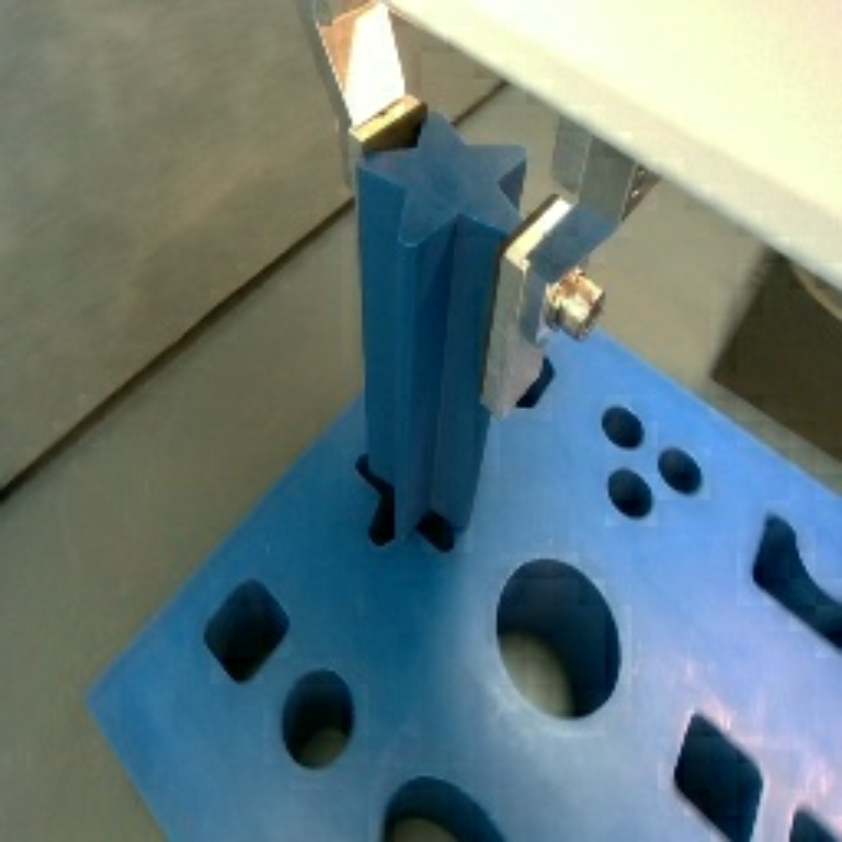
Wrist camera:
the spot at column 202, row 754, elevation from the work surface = 5.0 centimeters.
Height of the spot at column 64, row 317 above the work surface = 3.3 centimeters.
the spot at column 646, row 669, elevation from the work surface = 5.0 centimeters.
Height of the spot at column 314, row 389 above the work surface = 0.0 centimeters.
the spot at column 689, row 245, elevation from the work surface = 0.0 centimeters.
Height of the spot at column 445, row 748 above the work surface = 5.0 centimeters.
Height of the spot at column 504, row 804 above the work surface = 5.1 centimeters.
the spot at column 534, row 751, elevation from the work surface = 5.0 centimeters.
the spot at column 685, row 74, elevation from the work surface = 19.1 centimeters.
